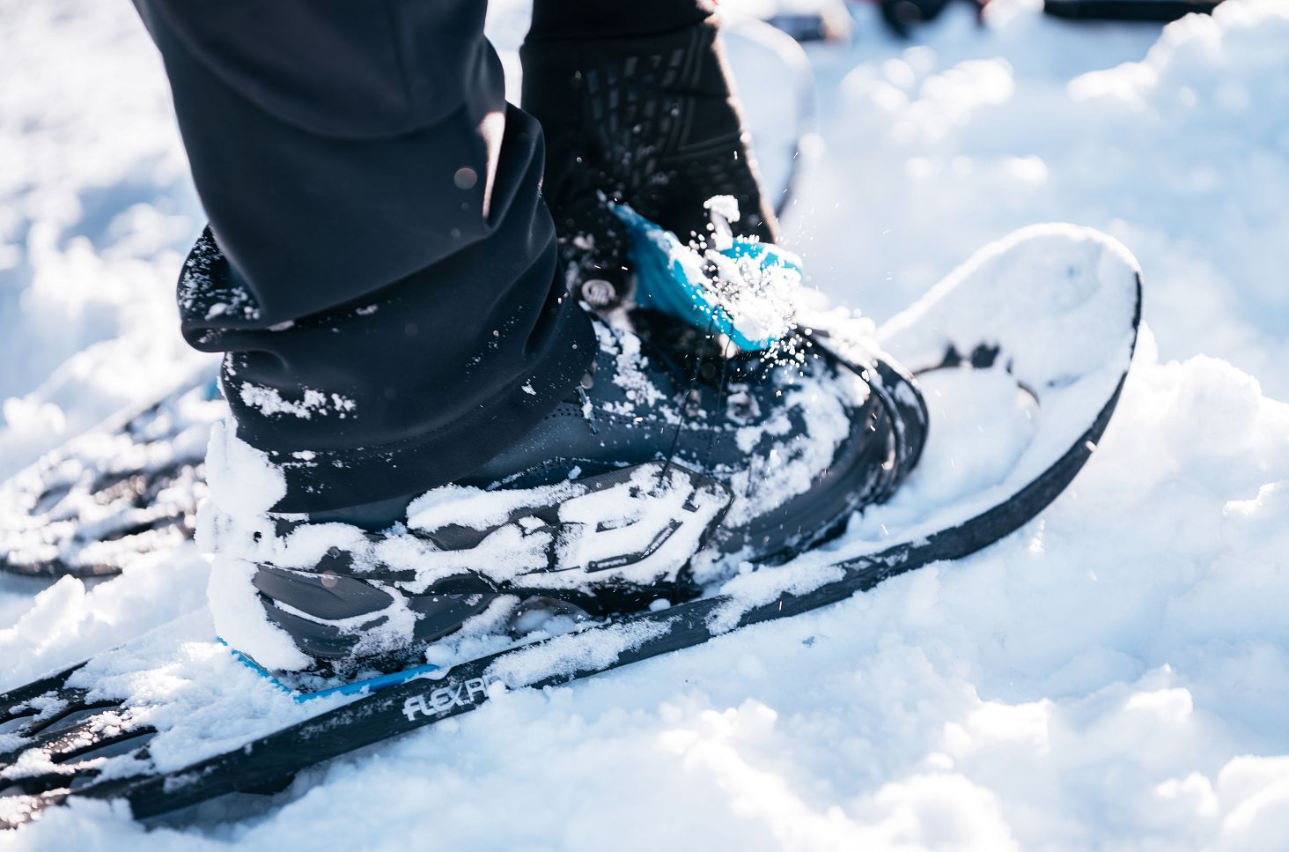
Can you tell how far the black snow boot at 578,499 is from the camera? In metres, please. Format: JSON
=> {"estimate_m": 0.386}
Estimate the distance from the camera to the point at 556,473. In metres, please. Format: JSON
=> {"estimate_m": 0.385}
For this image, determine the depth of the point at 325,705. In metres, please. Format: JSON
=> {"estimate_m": 0.393}
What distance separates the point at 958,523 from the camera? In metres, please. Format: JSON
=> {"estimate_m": 0.440}
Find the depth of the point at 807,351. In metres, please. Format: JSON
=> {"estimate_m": 0.445}
